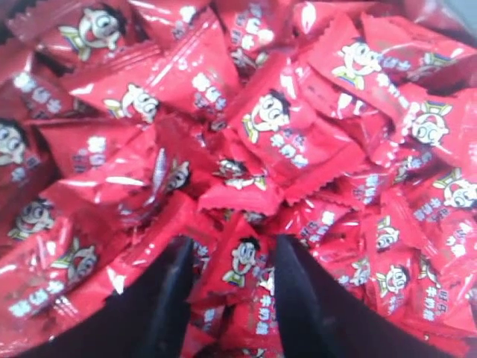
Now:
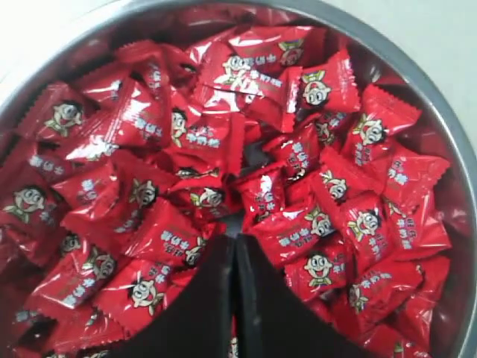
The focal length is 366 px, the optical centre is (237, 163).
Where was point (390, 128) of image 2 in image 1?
out of view
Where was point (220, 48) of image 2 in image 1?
[345, 24]
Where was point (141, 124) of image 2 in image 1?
[202, 84]
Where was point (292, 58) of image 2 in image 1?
[423, 75]
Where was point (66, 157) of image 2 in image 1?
[73, 91]
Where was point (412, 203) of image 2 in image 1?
[455, 278]
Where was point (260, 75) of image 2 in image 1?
[390, 85]
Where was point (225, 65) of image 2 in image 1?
[346, 50]
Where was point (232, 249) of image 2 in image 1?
on the gripper
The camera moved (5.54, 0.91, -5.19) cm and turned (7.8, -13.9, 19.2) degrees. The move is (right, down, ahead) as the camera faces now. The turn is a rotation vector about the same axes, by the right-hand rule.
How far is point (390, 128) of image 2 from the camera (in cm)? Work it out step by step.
Same point in image 1: out of view, so can't triangulate
Depth ≈ 16.0 cm
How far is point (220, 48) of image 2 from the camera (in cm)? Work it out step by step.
Same point in image 1: (345, 24)
Lens distortion: small
With the camera's turn undone = (345, 24) rotated by (-7.8, 13.9, -19.2) degrees = (393, 25)
Parallax in x = 393 − 220 = 173 px
Pixels from centre = 393 − 237 = 156 px
Depth = (focal length × move right − pixels from centre × move ahead) / parallax = (366 × 5.54 − 156 × (-5.19)) / 173 = (2027.64 − (-809.64)) / 173 = 2837.28 / 173 = 16.4 cm
